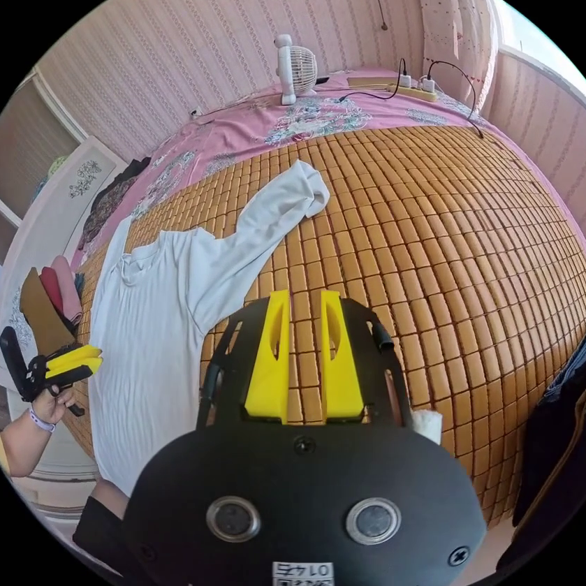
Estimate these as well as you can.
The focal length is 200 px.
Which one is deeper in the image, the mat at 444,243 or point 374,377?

the mat at 444,243

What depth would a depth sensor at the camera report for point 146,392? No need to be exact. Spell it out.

twenty-eight centimetres

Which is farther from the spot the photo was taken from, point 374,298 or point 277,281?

point 277,281

